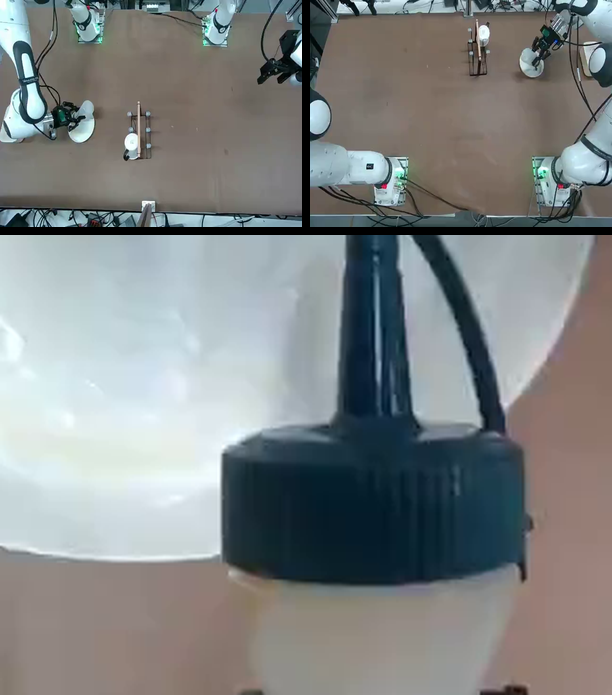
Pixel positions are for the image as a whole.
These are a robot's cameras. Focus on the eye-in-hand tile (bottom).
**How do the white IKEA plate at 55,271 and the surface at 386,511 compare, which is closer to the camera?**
The surface at 386,511.

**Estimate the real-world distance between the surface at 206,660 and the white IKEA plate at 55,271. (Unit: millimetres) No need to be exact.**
Approx. 182 millimetres.

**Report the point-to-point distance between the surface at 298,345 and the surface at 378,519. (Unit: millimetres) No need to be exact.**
Approx. 111 millimetres.

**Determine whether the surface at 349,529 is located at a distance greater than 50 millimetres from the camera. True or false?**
True.

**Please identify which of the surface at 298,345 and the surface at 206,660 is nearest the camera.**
The surface at 298,345.

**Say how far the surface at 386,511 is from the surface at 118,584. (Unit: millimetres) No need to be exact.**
Approx. 193 millimetres.

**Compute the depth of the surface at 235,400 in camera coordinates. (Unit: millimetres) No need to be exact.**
Approx. 219 millimetres.

